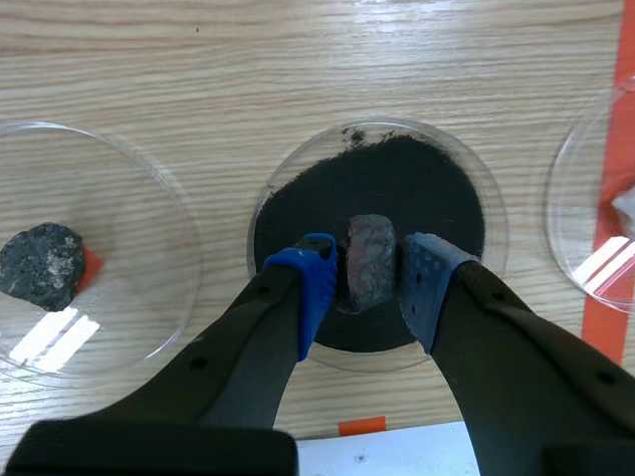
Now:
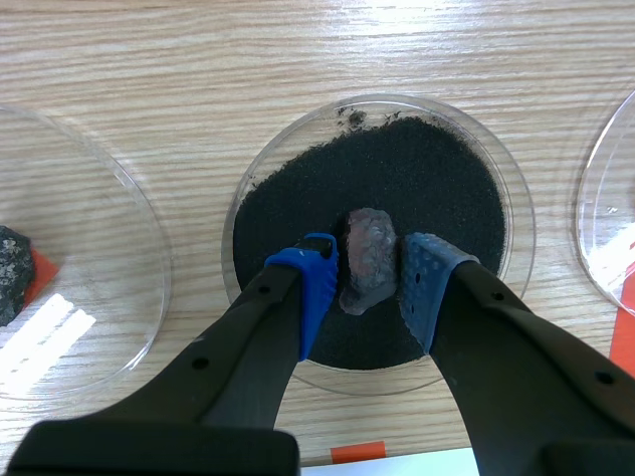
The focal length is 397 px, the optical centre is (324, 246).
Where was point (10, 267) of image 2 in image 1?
[69, 260]
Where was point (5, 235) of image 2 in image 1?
[66, 233]
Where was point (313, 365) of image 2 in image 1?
[322, 347]
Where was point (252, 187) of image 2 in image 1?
[270, 194]
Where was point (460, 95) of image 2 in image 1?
[444, 114]
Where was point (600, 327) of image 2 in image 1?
[570, 312]
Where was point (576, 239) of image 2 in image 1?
[546, 234]
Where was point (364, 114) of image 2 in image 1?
[364, 133]
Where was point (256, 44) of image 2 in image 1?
[275, 74]
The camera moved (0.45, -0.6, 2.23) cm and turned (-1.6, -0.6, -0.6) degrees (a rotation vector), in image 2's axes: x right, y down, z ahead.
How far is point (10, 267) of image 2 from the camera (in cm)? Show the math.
Match in image 1: (69, 260)
Lens distortion: small
With the camera's turn undone = (69, 260) rotated by (1.6, 0.6, 0.6) degrees = (75, 246)
Disparity in x = 75 - 10 = 65 px
Pixels from centre = 75 - 324 = -249 px
Depth = (focal length * move right - pixels from centre * move ahead) / disparity = (397 * 0.45 - (-249) * 2.23) / 65 = (178.65 - (-555.27)) / 65 = 733.92 / 65 = 11.3 cm
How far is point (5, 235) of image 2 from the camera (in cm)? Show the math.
Match in image 1: (66, 233)
Lens distortion: small
With the camera's turn undone = (66, 233) rotated by (1.6, 0.6, 0.6) degrees = (72, 219)
Disparity in x = 72 - 5 = 67 px
Pixels from centre = 72 - 324 = -252 px
Depth = (focal length * move right - pixels from centre * move ahead) / disparity = (397 * 0.45 - (-252) * 2.23) / 67 = (178.65 - (-561.96)) / 67 = 740.61 / 67 = 11.1 cm
